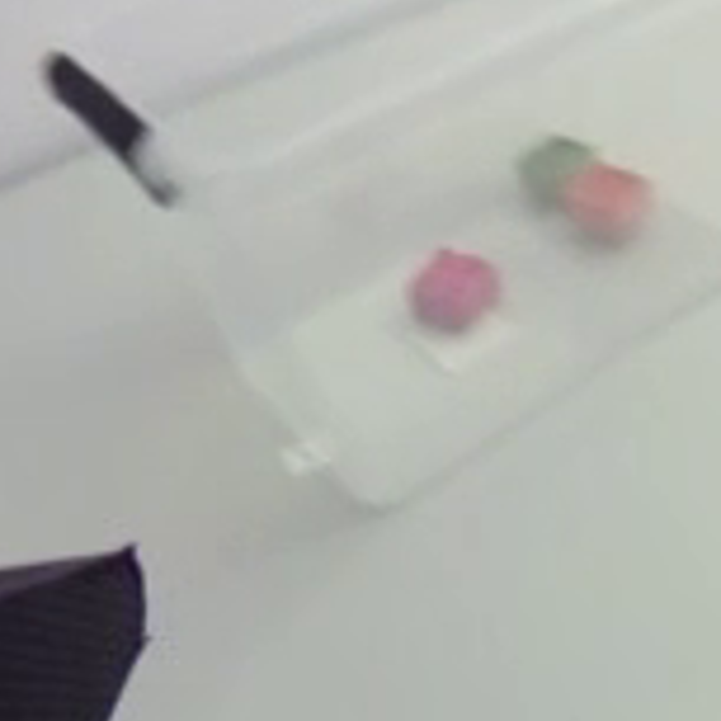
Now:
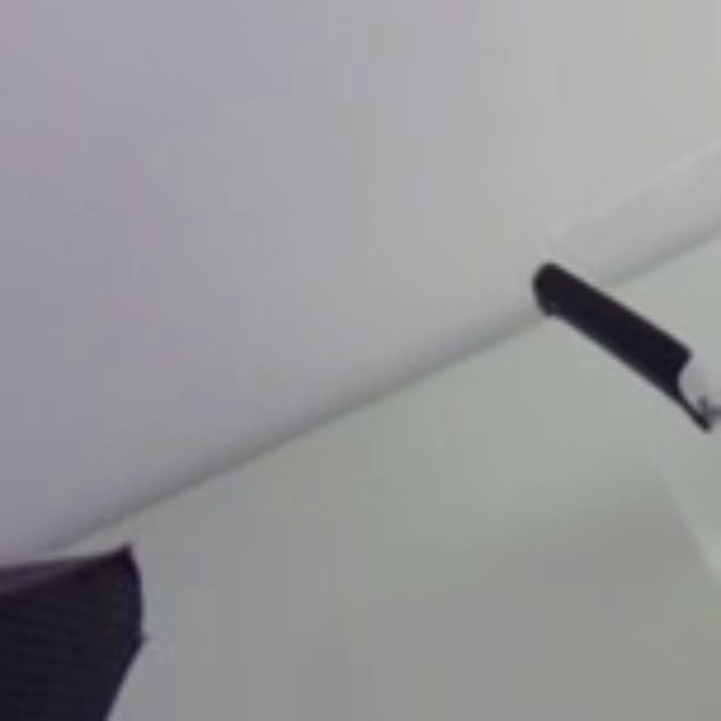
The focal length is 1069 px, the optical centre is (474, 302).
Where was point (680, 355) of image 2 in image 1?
[138, 130]
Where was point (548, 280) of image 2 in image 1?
[59, 70]
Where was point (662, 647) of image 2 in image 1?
[186, 455]
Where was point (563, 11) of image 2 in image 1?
out of view
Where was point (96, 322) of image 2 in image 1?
out of view
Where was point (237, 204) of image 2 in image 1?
out of view
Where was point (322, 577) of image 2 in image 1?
out of view
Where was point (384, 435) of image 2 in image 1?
out of view
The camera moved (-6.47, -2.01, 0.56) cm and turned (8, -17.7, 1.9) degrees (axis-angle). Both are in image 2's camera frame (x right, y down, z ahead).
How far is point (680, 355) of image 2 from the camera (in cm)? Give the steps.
Same point in image 1: (138, 130)
Lens distortion: too large to triangulate
Depth by eye ≈ 32.1 cm
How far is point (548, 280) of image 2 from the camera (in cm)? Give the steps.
Same point in image 1: (59, 70)
Lens distortion: too large to triangulate
Depth by eye ≈ 39.5 cm
